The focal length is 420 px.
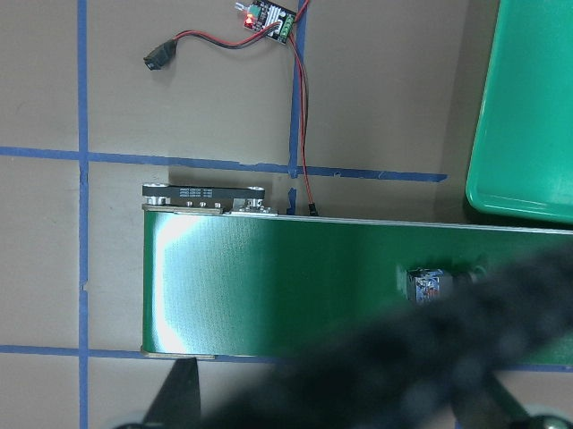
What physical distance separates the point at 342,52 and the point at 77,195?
0.345 m

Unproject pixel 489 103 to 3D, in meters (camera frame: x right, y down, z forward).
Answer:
(0.224, -0.126, 0.463)

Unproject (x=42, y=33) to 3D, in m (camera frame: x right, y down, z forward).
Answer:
(-0.270, -0.201, 0.453)

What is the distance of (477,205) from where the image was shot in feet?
1.573

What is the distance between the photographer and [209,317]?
16.96 inches

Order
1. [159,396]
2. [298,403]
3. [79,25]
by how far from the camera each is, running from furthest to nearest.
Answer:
[79,25]
[298,403]
[159,396]

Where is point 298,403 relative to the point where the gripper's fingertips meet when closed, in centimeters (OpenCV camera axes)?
(-0.8, 2.4, 2.1)

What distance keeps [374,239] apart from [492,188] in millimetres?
181

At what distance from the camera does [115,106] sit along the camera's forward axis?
46.7cm

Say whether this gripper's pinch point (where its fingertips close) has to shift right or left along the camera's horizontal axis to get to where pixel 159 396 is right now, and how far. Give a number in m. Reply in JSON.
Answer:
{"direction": "left", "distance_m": 0.050}

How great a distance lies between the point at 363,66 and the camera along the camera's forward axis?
474 millimetres

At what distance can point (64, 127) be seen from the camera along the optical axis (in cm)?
46.8

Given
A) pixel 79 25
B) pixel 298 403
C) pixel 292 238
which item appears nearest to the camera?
pixel 298 403

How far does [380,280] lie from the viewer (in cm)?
43.6

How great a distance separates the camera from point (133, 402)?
51.9 centimetres

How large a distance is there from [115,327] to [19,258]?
5.40 inches

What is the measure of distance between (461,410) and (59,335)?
502 millimetres

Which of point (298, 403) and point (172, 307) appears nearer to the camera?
point (298, 403)

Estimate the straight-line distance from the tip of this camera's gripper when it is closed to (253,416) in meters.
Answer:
0.040

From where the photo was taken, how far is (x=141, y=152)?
0.476 metres

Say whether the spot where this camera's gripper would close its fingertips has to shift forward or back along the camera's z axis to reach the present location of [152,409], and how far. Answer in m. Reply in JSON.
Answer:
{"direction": "back", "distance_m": 0.047}

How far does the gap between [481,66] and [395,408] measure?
0.427 meters

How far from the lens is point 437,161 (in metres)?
0.494

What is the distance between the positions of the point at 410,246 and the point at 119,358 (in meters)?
0.372

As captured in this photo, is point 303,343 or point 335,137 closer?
point 303,343

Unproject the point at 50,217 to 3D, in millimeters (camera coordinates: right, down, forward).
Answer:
(-277, 2, 481)

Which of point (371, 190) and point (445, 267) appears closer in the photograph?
point (445, 267)
